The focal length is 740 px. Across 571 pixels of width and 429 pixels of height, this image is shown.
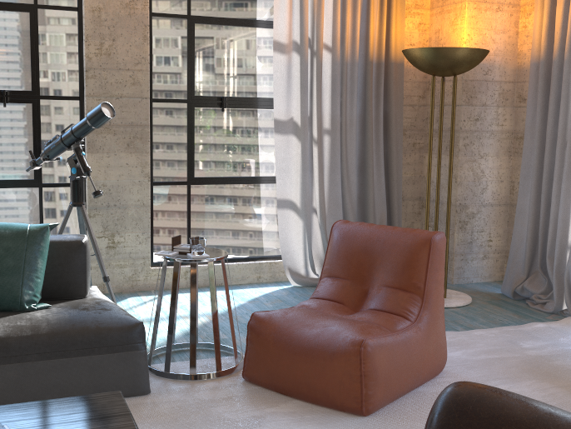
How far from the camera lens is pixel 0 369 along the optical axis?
3.26 metres

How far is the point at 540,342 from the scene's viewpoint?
4.45 metres

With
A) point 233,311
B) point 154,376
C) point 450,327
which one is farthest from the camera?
point 233,311

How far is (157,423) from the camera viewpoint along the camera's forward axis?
3.19m

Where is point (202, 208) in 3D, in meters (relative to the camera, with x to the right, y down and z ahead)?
(-0.65, -0.05, 5.78)

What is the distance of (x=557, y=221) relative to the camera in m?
5.25

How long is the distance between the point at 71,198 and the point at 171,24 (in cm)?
161

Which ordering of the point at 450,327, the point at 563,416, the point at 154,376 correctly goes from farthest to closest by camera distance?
the point at 450,327
the point at 154,376
the point at 563,416

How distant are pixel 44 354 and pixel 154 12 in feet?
9.86

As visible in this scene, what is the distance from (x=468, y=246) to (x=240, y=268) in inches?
73.8

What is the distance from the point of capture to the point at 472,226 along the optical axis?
6032 mm

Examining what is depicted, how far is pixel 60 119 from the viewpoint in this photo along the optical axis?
17.4 feet

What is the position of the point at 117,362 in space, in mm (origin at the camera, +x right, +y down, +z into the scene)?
(-783, 692, 3447)

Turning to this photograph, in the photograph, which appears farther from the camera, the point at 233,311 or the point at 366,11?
the point at 366,11

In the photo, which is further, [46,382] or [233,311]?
[233,311]

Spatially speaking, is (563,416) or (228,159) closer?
(563,416)

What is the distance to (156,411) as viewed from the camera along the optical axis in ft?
10.9

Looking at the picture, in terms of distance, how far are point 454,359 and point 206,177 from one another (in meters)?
2.52

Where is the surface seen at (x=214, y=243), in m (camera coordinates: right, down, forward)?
(-0.56, 0.23, 5.86)

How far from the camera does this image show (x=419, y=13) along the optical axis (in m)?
6.19

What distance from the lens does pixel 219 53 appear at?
5673mm

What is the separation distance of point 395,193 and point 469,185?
1.96 ft

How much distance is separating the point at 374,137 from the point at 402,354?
281cm
